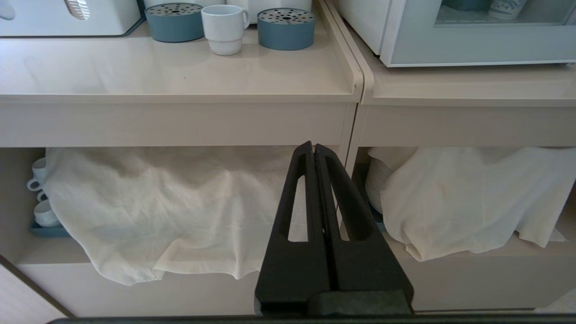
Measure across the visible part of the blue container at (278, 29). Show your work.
Real size ≈ 11.0 cm
Edge pixels: (258, 29), (314, 29)
Size in the image = 314 − 258 = 56 px
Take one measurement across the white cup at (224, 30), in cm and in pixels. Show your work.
Real size ≈ 7.1 cm
Edge pixels: (204, 30), (244, 30)
Size in the image = 244 − 204 = 40 px
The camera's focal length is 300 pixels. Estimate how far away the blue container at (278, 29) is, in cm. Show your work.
Distance = focal length × real size ÷ size in the image = 300 × 11.0 ÷ 56 = 58.9 cm
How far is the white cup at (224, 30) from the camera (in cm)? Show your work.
Distance = focal length × real size ÷ size in the image = 300 × 7.1 ÷ 40 = 53.2 cm
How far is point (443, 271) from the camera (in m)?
0.849
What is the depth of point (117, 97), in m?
0.437
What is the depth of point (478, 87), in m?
0.483
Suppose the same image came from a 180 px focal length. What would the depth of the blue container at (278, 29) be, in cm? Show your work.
Distance = focal length × real size ÷ size in the image = 180 × 11.0 ÷ 56 = 35.4 cm
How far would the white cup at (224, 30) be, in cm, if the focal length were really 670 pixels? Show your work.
Distance = focal length × real size ÷ size in the image = 670 × 7.1 ÷ 40 = 118.9 cm
